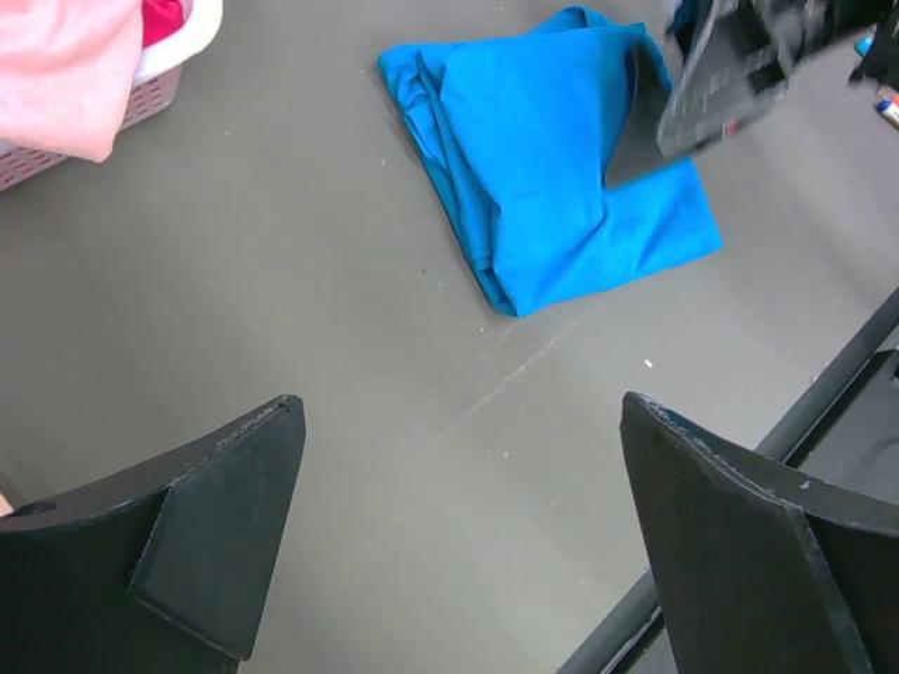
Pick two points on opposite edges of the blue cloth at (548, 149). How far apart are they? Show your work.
Physical size ≈ 20.1 cm
Edges: (513, 39), (595, 291)
Size in the image = √((595 − 513)² + (291 − 39)²) = 265 px
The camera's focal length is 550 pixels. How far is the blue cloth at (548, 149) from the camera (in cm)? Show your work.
Distance = focal length × physical size / size in the image = 550 × 20.1 / 265 = 41.7 cm
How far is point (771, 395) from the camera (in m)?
0.48
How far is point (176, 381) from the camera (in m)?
0.35
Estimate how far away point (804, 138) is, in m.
0.53
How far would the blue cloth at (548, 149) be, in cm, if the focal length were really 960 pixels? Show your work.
Distance = focal length × physical size / size in the image = 960 × 20.1 / 265 = 72.8 cm
